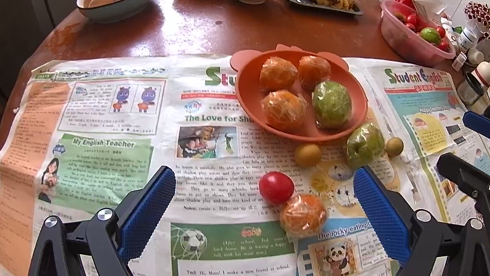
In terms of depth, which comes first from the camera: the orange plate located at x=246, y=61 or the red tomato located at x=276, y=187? red tomato
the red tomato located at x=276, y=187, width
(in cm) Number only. 2.9
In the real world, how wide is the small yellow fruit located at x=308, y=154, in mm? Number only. 25
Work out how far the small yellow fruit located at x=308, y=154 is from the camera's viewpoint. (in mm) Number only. 199
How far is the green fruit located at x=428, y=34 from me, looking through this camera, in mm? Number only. 345
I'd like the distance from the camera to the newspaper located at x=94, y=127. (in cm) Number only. 19.7
